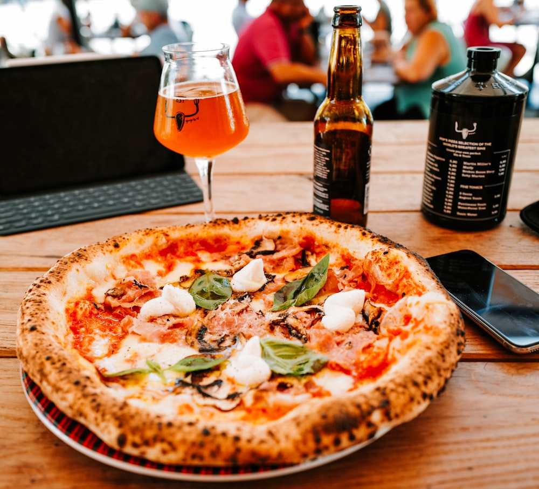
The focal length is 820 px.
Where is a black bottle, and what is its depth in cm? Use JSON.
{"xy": [472, 144], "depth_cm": 78.6}
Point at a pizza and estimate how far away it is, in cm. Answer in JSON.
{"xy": [240, 339], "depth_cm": 64.7}
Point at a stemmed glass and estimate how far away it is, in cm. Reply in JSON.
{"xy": [199, 107], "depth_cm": 76.4}
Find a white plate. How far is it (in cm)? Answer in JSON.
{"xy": [147, 467], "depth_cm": 53.5}
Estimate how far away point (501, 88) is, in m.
0.767
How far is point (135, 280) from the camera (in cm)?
72.0
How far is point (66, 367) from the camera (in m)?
0.581
